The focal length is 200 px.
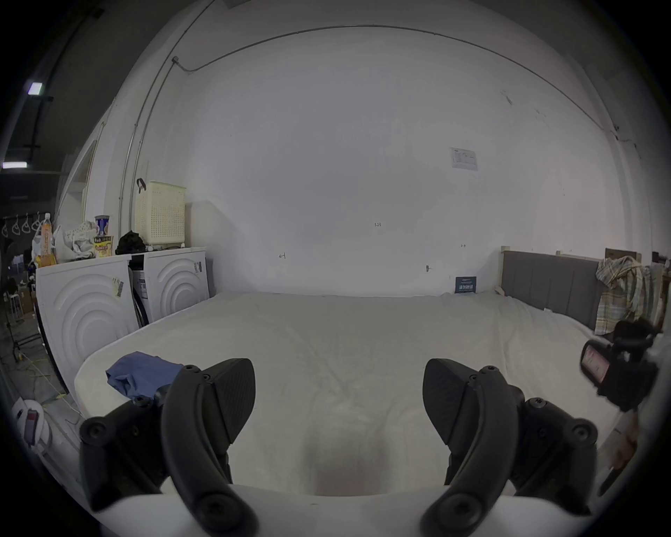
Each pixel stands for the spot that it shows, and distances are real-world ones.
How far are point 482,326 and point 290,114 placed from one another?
1.797m

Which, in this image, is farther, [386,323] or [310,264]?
[310,264]

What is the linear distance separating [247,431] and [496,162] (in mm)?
1984

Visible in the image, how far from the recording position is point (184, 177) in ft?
4.504

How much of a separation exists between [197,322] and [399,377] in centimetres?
82.4

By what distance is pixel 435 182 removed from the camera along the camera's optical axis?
1.163 meters

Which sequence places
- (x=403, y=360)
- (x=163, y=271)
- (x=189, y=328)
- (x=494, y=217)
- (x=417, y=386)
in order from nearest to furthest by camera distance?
(x=417, y=386)
(x=403, y=360)
(x=189, y=328)
(x=163, y=271)
(x=494, y=217)

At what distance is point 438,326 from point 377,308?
1.109ft

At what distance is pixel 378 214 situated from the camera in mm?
1239

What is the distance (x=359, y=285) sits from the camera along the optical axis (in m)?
1.303

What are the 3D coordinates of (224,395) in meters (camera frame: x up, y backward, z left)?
(-0.052, -0.063, 0.046)

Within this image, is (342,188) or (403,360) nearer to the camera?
(403,360)

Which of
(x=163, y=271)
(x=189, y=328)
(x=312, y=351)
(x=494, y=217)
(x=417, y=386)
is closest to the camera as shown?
(x=417, y=386)

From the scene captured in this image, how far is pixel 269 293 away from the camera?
1249 millimetres

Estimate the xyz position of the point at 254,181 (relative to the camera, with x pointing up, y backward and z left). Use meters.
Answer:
(0.649, -1.306, 0.598)

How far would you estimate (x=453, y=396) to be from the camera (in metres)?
0.065

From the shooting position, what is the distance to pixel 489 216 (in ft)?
3.724

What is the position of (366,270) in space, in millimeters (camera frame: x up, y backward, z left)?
(-9, -1287, -197)

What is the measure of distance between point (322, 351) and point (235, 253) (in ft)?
3.758

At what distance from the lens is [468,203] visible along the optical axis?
114.9 cm

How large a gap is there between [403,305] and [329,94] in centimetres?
159.7

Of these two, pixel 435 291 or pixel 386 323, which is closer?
pixel 386 323

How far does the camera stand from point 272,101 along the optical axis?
3.937 feet
